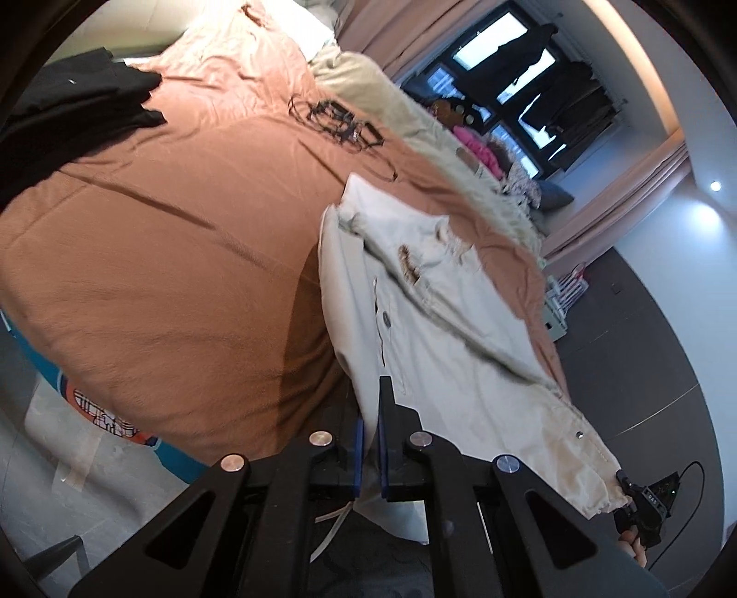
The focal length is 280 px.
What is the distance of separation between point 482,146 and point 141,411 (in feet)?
6.985

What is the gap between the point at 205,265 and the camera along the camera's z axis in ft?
0.758

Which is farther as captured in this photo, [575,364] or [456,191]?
[575,364]

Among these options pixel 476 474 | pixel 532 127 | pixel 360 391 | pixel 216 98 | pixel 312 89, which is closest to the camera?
pixel 476 474

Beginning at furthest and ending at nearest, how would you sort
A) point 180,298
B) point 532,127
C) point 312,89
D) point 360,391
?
1. point 532,127
2. point 312,89
3. point 180,298
4. point 360,391

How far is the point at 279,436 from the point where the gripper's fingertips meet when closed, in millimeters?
110

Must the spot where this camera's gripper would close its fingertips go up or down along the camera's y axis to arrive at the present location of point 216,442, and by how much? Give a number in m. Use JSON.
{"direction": "down", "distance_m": 0.055}

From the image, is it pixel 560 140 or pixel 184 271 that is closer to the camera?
pixel 184 271

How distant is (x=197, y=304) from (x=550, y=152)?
8.524 feet

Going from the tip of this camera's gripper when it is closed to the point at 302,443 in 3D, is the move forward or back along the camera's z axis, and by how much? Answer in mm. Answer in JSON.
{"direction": "back", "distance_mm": 56}

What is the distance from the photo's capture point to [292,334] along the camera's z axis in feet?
0.855

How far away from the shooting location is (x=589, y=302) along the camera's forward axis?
5.404ft

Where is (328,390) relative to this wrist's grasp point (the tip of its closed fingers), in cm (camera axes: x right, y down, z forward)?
(-3.4, 3.5, 11.7)

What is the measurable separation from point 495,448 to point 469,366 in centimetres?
12.6

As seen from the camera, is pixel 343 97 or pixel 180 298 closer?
pixel 180 298

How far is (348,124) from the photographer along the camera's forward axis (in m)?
0.723

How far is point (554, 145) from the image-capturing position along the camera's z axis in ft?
5.418

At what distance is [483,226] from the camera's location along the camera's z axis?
95.5 cm

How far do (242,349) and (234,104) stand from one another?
0.582 m

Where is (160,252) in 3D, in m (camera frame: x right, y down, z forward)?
(-0.184, -0.055, 0.202)

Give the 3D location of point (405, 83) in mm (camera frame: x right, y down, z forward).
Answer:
(299, -1754, 1623)

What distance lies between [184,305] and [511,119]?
2.854m

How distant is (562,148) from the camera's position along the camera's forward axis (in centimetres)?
154.0

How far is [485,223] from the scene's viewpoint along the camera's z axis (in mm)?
953

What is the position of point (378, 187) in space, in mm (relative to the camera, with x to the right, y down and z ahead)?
(32, -316, 661)

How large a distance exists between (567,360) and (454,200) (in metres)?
1.519

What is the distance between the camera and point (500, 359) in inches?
17.52
